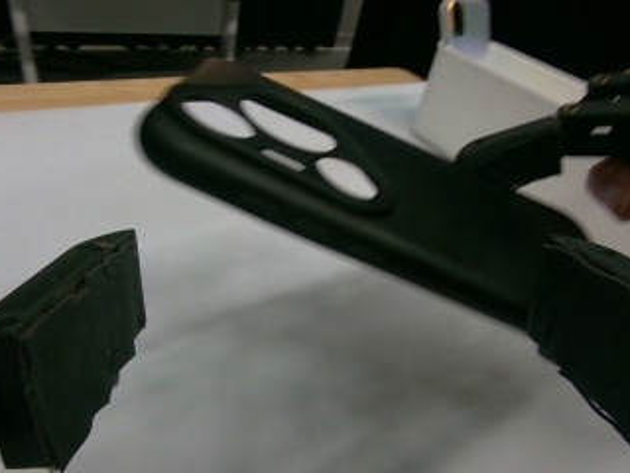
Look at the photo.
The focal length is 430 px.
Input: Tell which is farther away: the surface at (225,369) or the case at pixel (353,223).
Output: The surface at (225,369)
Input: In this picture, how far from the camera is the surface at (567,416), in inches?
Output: 9.3 inches
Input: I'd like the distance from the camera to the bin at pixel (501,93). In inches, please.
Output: 15.0 inches
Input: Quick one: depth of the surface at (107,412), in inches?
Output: 7.1 inches
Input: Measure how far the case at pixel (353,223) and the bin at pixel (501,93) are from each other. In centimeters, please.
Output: 33.6 centimeters
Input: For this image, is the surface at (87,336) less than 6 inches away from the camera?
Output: Yes
